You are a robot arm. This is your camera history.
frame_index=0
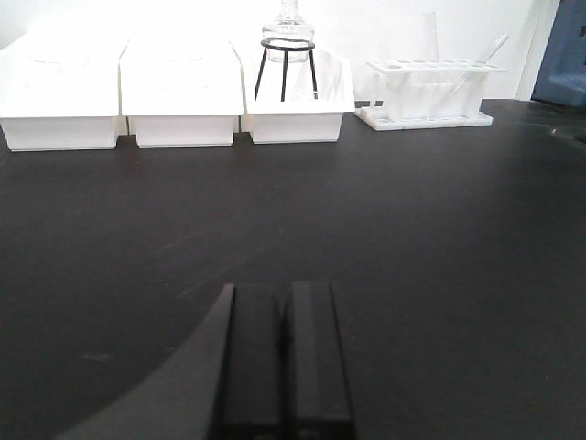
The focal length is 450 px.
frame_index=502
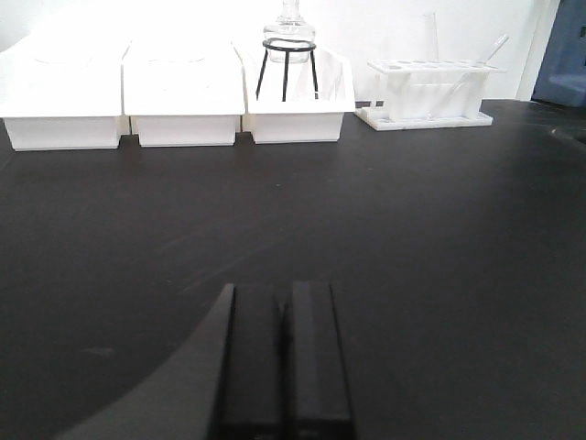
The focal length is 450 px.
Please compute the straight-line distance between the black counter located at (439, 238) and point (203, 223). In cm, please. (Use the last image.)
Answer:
23.6
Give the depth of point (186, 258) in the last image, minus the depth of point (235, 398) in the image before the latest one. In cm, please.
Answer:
32.3
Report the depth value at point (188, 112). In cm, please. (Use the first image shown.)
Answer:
58.8
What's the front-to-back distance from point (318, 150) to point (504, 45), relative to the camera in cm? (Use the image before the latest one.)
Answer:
24.8
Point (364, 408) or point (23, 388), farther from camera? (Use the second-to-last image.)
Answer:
point (23, 388)
